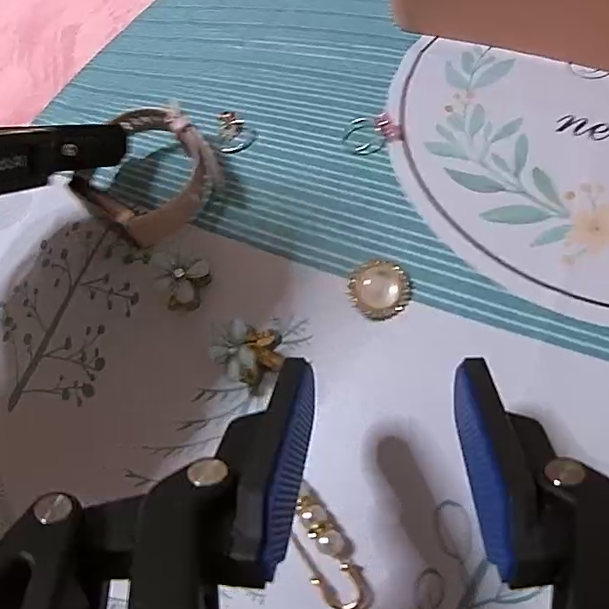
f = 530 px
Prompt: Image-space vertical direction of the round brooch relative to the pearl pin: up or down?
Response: Up

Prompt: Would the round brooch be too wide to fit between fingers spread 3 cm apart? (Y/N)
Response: N

